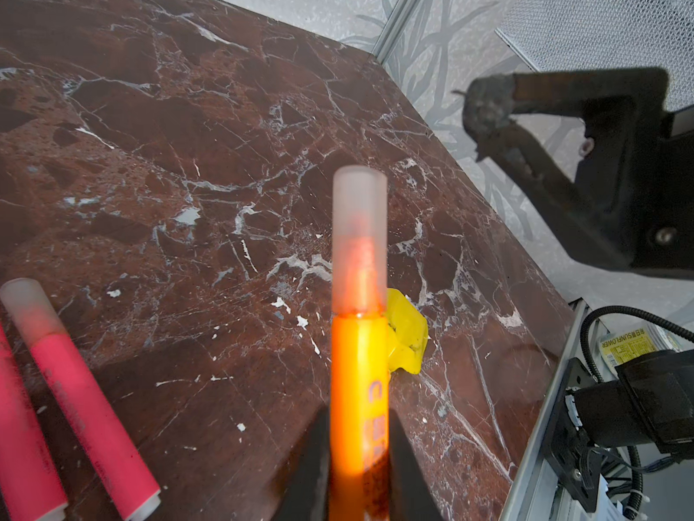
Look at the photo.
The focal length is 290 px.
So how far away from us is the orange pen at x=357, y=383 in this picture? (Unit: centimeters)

About 6.7 cm.

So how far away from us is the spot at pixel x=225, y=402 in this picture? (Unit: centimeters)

About 19.3 cm.

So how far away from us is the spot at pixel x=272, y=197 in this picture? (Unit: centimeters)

About 30.6 cm.

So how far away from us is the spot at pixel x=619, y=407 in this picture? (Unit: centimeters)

About 30.8 cm.

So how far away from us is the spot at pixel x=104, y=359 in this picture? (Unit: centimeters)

About 17.5 cm.

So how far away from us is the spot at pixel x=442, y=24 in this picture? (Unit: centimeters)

About 65.7 cm.

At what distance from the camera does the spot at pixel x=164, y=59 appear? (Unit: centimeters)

Approximately 33.0 cm.

